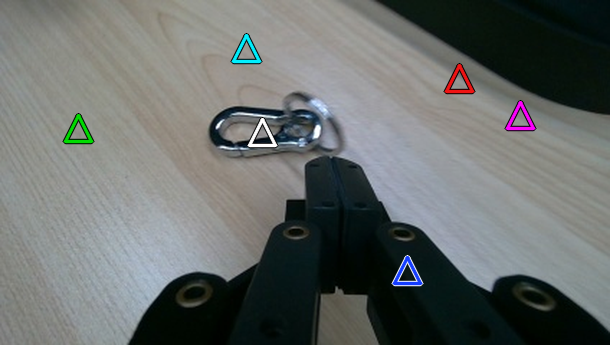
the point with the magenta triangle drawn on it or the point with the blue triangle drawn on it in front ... The point with the blue triangle drawn on it.
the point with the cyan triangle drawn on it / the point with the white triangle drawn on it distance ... 0.054 metres.
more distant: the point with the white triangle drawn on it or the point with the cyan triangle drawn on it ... The point with the cyan triangle drawn on it.
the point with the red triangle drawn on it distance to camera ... 0.147 metres.
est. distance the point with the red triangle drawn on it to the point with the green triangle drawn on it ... 0.179 metres.
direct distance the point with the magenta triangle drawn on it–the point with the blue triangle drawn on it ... 0.116 metres.
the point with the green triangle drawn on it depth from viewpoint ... 0.142 metres.
